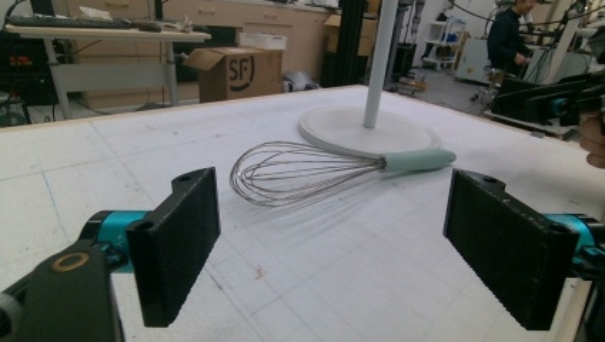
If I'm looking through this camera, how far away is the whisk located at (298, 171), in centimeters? About 34.8cm.
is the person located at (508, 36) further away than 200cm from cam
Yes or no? yes
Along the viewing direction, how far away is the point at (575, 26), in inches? Looks like 106.3in.
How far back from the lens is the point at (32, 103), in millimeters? Around 2140mm.
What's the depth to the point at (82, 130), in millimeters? Roughly 391mm.
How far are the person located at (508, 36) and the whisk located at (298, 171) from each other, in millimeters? 3674mm
